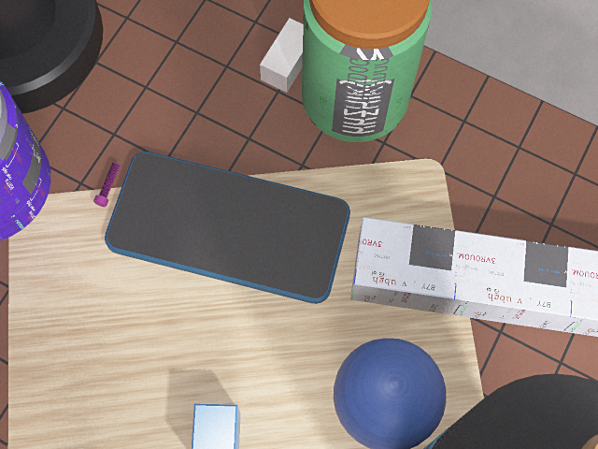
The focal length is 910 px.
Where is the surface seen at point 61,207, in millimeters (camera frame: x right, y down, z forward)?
(-160, -12, 617)

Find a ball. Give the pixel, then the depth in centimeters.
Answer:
(390,394), 50.9 centimeters

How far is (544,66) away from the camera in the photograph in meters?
1.343

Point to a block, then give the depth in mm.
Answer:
(284, 57), 634 mm

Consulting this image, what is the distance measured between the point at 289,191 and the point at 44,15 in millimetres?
201

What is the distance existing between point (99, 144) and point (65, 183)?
3.6 cm

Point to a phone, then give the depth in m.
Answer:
(229, 226), 0.604 m

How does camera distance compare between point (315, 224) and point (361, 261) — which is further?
point (315, 224)

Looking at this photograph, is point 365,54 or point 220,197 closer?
point 365,54

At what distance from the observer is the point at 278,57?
2.081 feet

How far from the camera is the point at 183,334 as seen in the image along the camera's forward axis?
0.588 m

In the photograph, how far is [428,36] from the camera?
53.49 inches

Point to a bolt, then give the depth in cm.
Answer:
(106, 185), 61.5 cm

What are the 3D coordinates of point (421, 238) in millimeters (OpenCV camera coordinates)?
(77, 8, 572)

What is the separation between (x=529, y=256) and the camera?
568 mm

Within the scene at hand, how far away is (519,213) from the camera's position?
2.031 feet

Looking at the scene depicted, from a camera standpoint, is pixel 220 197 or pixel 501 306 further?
pixel 220 197

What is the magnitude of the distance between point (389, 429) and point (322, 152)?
0.207m

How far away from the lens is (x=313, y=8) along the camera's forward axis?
1.713 ft

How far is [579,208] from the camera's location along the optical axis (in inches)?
24.45

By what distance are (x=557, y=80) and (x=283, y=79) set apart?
2.650ft
